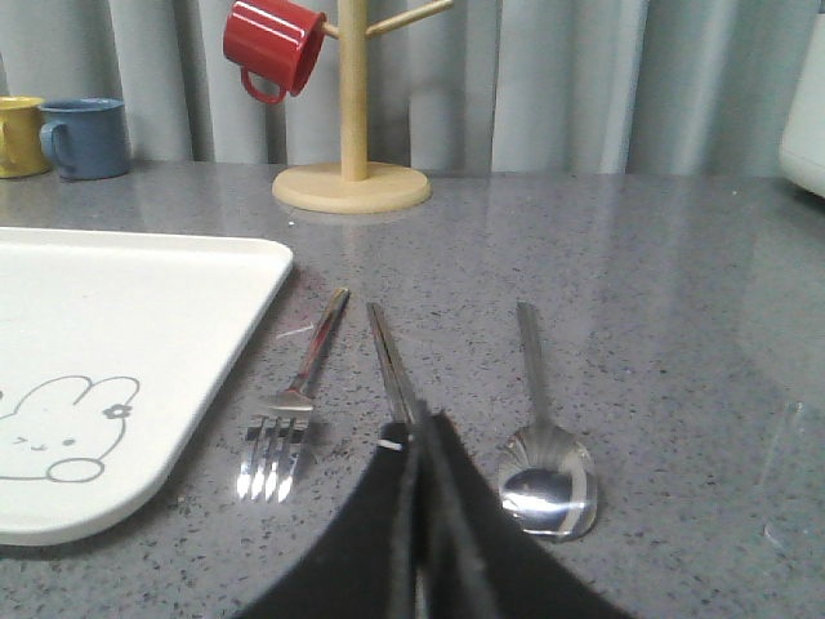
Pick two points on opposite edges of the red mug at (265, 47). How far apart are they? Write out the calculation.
Actual size ≈ 7.6 cm
Endpoints: (225, 33), (313, 64)
Apparent size = √((313 - 225)² + (64 - 33)²) = 93 px
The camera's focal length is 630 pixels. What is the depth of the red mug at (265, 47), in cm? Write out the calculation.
Depth = focal length · actual size / apparent size = 630 · 7.6 / 93 = 51.5 cm
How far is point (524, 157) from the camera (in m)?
0.673
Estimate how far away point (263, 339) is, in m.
0.336
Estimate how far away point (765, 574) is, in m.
0.204
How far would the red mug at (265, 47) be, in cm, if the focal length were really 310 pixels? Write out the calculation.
Depth = focal length · actual size / apparent size = 310 · 7.6 / 93 = 25.3 cm
